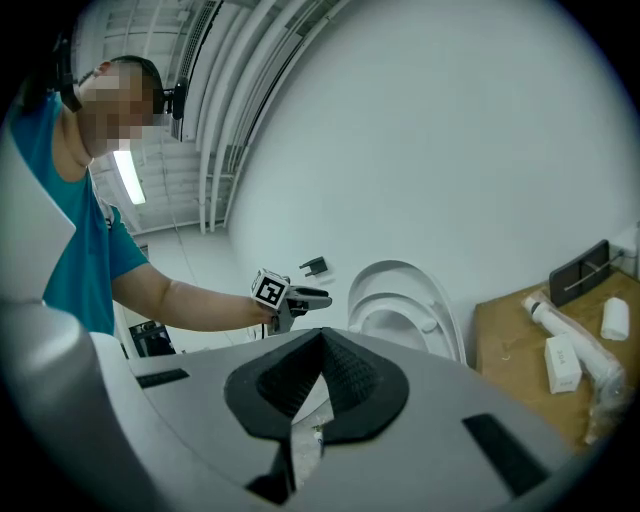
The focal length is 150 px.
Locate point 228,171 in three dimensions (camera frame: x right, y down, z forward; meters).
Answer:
(-1.195, -1.061, 1.613)

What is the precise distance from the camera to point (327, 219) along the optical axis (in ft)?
2.928

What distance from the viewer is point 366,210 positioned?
2.314 ft

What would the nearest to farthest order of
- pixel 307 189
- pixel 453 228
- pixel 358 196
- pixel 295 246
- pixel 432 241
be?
1. pixel 453 228
2. pixel 432 241
3. pixel 358 196
4. pixel 307 189
5. pixel 295 246

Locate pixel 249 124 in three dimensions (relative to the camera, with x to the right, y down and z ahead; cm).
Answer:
(-74.0, -132.6, 117.3)

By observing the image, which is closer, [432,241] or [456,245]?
[456,245]

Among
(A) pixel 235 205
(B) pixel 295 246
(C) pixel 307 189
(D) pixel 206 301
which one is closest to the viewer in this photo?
(D) pixel 206 301

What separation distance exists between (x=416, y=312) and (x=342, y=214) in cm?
59.6

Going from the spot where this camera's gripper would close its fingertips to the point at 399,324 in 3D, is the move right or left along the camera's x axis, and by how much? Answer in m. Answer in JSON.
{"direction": "right", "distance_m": 0.259}

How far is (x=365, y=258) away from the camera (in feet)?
2.520

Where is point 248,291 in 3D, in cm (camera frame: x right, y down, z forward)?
(-130.8, 65.9, 249.9)

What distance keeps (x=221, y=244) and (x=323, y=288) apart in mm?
2517

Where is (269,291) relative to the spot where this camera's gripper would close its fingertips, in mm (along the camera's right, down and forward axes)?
(-108, 28, 211)

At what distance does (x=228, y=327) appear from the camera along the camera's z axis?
296 mm

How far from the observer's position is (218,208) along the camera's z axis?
226.2 centimetres

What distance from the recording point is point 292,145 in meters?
0.964

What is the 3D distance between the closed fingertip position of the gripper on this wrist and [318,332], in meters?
0.008

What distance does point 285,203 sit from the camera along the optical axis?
1.162 m

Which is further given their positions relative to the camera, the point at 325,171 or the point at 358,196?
the point at 325,171

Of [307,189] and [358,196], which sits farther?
[307,189]

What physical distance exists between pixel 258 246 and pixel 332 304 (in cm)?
117.0

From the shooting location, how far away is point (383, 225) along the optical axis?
66.1cm

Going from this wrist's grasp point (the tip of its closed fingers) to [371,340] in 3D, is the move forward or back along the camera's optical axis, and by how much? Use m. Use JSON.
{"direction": "back", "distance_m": 0.019}

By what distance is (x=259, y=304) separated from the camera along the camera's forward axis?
0.327m

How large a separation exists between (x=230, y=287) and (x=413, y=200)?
113.72 inches

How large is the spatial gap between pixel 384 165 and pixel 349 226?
0.346 m

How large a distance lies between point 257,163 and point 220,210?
148.5 centimetres
